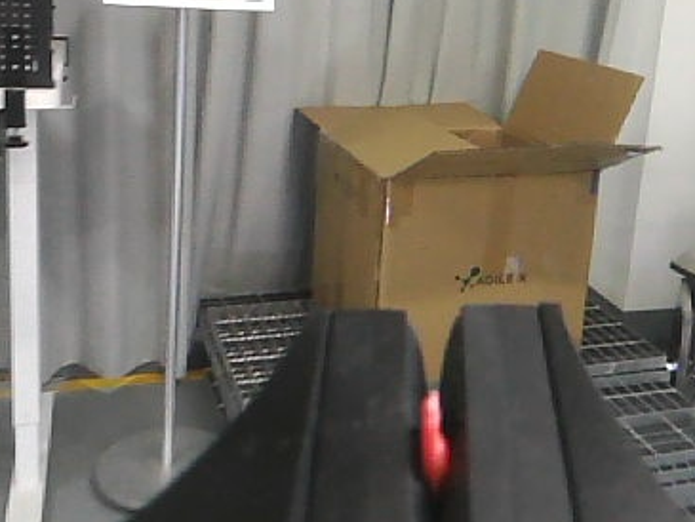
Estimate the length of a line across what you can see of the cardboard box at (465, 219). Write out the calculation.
Actual span ≈ 69.4 cm
Opposite edges: (311, 257), (598, 188)
Apparent span = √((598 - 311)² + (257 - 188)²) = 295 px
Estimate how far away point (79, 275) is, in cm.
217.8
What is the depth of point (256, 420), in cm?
9.3
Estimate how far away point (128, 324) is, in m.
2.22
